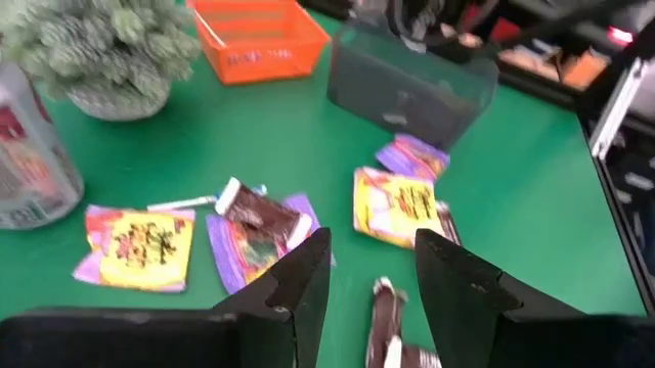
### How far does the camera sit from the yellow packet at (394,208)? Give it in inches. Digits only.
12.6

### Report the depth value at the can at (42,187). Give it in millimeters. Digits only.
227

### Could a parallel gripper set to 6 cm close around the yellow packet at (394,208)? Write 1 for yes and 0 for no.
0

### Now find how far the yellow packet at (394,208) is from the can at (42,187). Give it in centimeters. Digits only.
27.8

